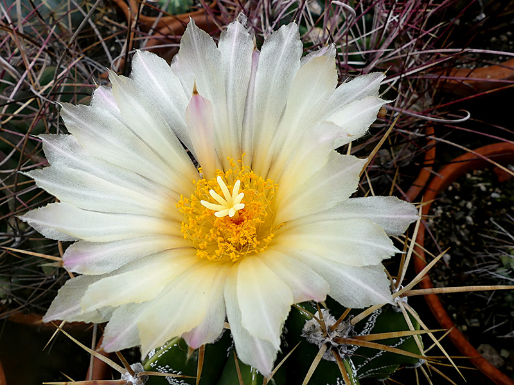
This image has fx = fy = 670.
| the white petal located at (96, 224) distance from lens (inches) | 5.8 |
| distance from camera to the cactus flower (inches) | 6.5 |
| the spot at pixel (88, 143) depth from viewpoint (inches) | 6.0 |
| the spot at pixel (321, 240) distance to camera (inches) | 5.5 |
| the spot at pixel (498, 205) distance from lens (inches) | 9.6 |
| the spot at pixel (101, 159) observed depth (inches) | 6.2 |
